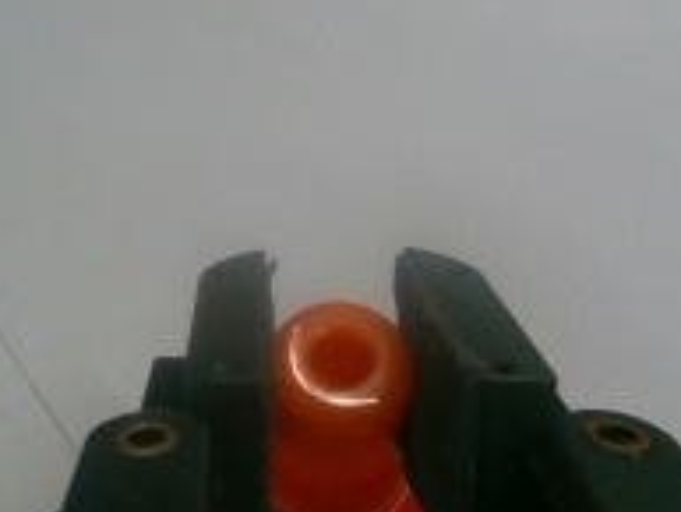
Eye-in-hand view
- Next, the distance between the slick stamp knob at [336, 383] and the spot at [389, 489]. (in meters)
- 0.015 meters
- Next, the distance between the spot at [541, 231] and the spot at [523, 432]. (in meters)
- 0.125 meters
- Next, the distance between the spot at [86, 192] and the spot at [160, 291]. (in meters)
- 0.040 meters
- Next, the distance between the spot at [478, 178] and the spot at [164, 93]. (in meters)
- 0.094 meters
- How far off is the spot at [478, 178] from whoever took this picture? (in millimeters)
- That's 206 millimeters.
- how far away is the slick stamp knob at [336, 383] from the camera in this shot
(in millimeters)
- The slick stamp knob at [336, 383] sits about 92 millimeters away.
